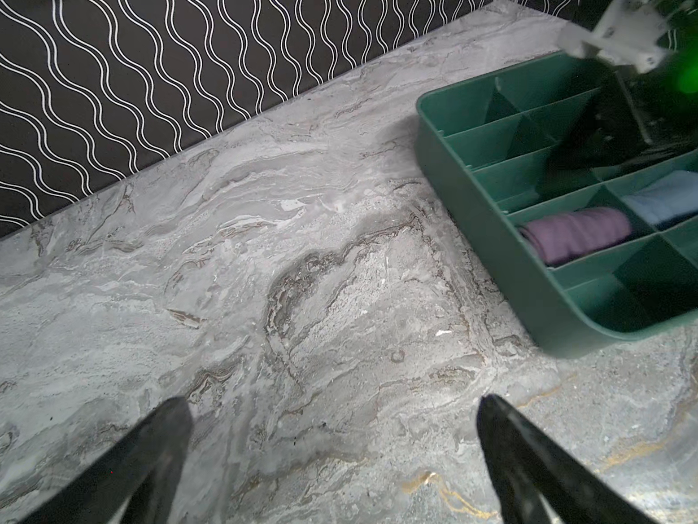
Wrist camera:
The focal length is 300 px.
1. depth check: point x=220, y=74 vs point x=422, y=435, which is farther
point x=220, y=74
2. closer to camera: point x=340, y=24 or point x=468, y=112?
point x=468, y=112
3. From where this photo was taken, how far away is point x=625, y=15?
9.8 inches
